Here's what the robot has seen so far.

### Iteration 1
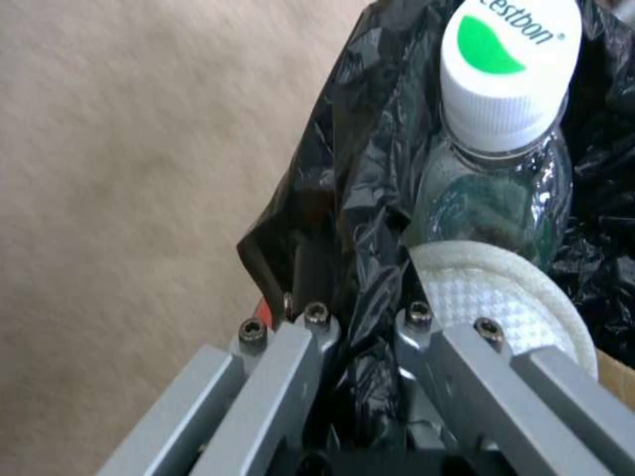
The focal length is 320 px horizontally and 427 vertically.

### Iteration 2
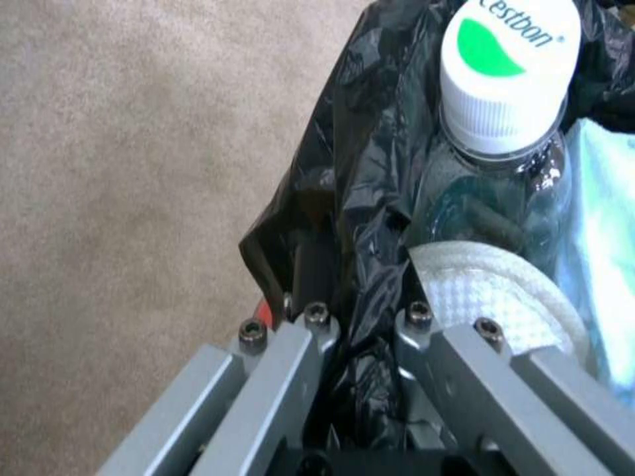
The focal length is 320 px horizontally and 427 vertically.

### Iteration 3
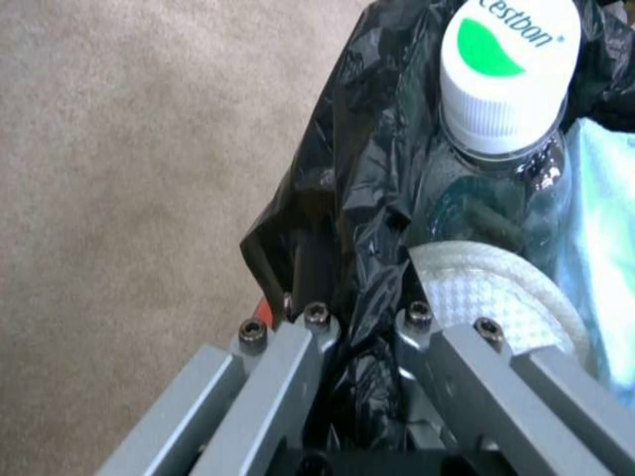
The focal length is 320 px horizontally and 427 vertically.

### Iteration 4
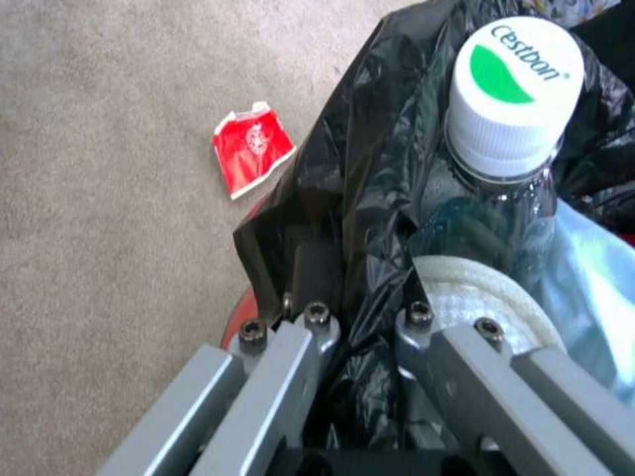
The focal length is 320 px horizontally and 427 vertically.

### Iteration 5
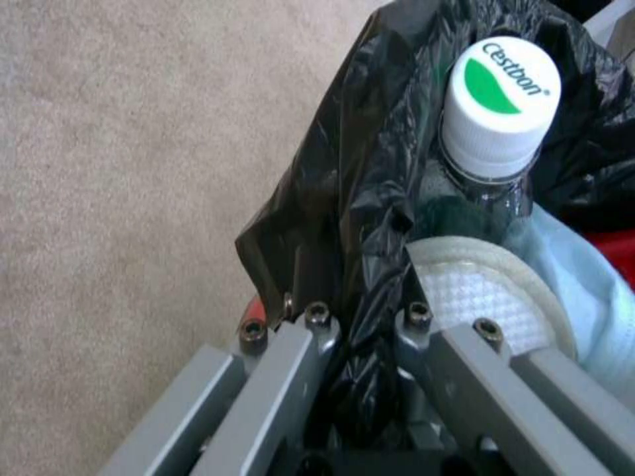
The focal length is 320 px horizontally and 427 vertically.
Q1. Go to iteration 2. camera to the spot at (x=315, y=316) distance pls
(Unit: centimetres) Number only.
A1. 9.1

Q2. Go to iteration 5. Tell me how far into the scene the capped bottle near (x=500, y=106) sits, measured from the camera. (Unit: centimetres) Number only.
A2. 10.8

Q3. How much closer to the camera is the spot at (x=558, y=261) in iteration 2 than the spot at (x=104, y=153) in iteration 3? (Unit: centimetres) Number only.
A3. 38.8

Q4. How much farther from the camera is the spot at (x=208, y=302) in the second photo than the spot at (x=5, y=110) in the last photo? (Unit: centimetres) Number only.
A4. 12.8

